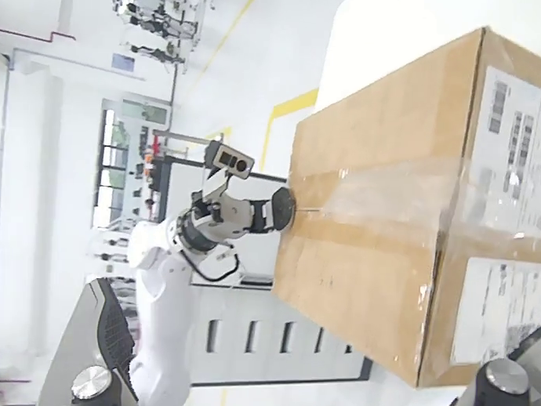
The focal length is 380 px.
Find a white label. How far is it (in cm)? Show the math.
Position in the image: (527, 130)
Endpoints: (507, 231), (534, 86)
Span in the image = sqrt((534 - 507)^2 + (231 - 86)^2) = 147 px
Physical span: about 10.7 cm
Depth = focal length * physical span / span in the image = 380 * 10.7 / 147 = 27.7 cm
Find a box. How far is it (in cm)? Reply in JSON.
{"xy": [450, 190], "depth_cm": 25.1}
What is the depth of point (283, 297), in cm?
49.6
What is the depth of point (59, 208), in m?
5.262
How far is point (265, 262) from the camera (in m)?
1.219
